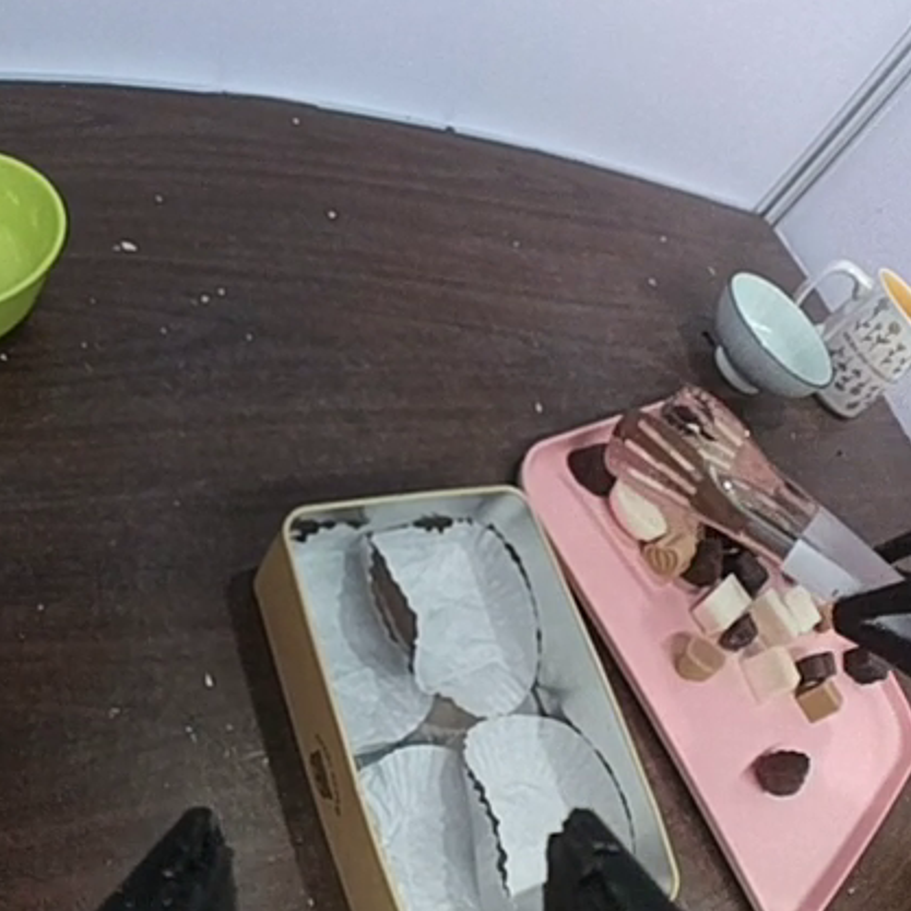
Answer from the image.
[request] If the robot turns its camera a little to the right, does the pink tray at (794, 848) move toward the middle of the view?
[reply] yes
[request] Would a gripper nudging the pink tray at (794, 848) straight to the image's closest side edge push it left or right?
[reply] right
